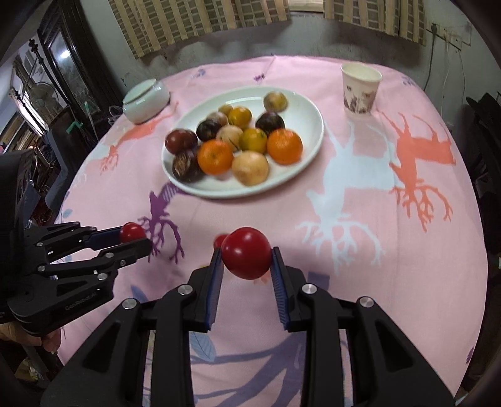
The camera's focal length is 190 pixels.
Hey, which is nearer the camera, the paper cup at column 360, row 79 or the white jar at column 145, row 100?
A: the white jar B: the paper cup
B

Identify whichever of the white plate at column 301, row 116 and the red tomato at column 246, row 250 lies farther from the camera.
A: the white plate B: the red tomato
A

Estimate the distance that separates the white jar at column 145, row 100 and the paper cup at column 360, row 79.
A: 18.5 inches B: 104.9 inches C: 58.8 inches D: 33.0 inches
A

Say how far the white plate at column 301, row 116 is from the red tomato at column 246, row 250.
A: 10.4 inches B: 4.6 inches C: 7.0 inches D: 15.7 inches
A

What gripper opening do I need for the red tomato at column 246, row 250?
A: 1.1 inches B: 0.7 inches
A

